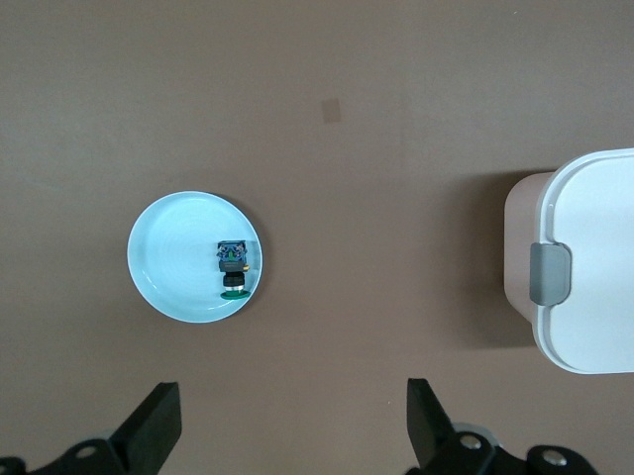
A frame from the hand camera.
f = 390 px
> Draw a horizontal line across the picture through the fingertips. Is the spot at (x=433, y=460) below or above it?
Below.
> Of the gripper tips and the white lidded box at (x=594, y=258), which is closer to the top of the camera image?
The white lidded box at (x=594, y=258).
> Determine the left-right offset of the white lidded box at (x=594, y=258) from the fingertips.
Right: 28.2 cm.
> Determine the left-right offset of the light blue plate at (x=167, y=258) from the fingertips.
Left: 20.3 cm.
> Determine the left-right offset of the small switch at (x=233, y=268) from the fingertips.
Left: 10.5 cm.
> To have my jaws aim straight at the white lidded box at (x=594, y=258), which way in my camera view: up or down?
Up.
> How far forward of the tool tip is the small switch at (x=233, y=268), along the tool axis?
34.6 cm.
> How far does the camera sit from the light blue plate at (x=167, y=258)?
53.5 cm.
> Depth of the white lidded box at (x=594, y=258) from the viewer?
37.7 cm.
